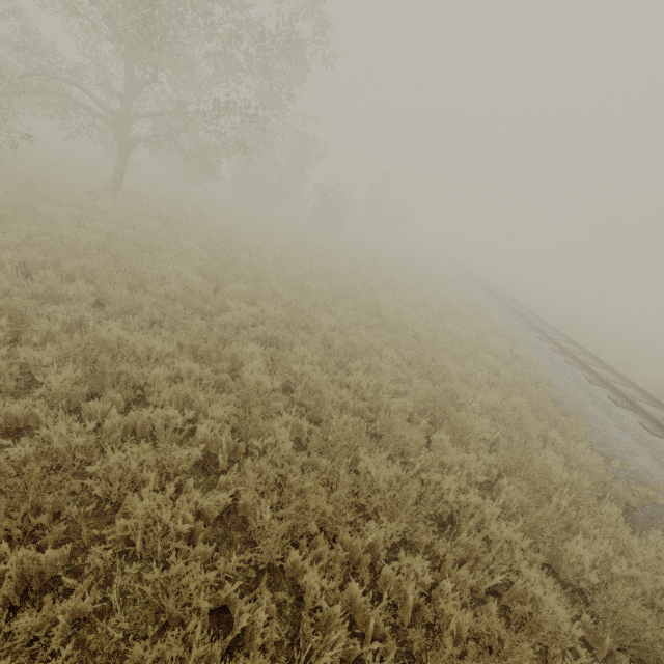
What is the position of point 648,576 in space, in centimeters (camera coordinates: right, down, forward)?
(369, 284, 386)

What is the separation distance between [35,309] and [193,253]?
16.9 feet

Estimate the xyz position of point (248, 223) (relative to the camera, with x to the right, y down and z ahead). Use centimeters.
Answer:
(-460, -598, 1830)

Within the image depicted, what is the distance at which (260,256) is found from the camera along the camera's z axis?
13.0m

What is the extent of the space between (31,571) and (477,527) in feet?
14.9

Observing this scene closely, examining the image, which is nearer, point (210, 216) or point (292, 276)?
point (292, 276)

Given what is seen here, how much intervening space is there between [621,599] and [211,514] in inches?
169

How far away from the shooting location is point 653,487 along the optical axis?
5703mm

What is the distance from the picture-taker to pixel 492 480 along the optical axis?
547 centimetres

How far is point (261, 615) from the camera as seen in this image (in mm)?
2611

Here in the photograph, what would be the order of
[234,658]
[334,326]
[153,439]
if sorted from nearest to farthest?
[234,658]
[153,439]
[334,326]

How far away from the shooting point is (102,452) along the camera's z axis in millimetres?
3684

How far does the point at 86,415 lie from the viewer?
4.01 m

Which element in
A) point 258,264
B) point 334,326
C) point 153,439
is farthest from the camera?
point 258,264

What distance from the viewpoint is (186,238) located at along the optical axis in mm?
11516

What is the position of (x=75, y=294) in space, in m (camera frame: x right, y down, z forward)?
(-4.58, -0.68, 5.92)

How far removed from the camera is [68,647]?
7.11 ft

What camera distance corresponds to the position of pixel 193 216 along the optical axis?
1434 cm

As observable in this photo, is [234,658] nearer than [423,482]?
Yes

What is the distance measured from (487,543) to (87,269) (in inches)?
321

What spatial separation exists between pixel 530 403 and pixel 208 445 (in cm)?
728

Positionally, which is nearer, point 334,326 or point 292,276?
point 334,326

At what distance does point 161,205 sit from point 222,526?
15.2 meters
